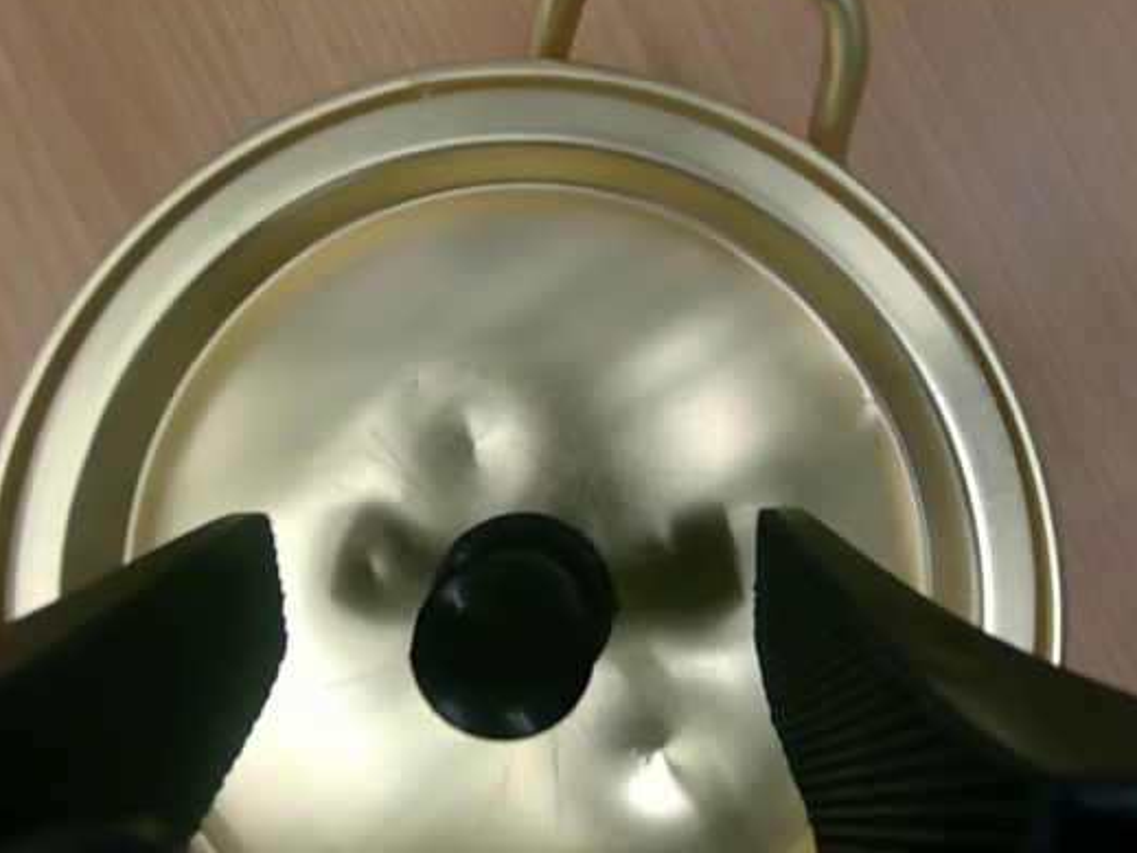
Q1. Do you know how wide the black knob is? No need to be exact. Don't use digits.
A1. Two centimetres.

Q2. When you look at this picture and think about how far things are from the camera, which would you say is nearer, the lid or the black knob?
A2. The black knob.

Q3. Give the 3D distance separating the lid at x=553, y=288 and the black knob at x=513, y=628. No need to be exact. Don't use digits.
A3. Six centimetres.

